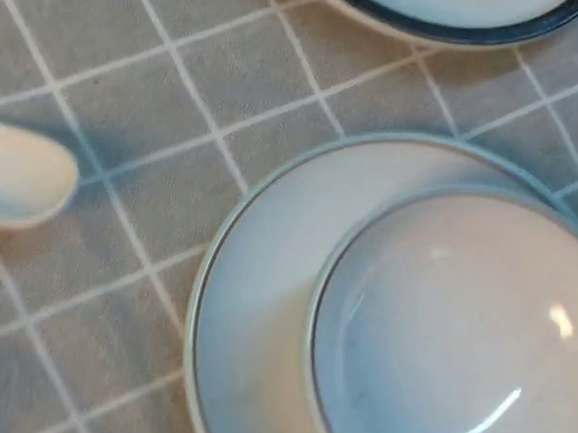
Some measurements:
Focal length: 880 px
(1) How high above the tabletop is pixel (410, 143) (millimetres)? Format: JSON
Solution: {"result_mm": 17}
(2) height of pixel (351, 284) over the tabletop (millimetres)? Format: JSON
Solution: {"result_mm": 39}
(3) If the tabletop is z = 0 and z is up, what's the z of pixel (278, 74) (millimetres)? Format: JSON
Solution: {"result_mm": 0}
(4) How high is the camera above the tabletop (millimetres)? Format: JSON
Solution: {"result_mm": 303}
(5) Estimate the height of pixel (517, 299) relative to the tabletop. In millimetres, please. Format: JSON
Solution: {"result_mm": 28}
